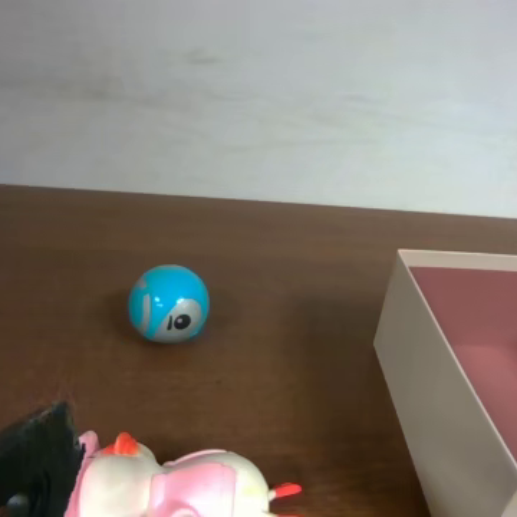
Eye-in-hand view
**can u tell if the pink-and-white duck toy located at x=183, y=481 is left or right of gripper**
left

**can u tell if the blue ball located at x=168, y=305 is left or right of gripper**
left

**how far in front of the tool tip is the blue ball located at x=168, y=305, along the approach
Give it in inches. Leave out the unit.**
8.3

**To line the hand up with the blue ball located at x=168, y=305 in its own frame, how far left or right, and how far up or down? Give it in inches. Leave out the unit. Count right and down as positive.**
-3.8, 4.0

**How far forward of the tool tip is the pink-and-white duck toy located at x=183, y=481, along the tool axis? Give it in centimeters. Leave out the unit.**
7.4

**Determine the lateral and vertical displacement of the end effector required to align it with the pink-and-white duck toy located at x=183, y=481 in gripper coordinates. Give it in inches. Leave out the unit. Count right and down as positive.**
-2.2, 4.4

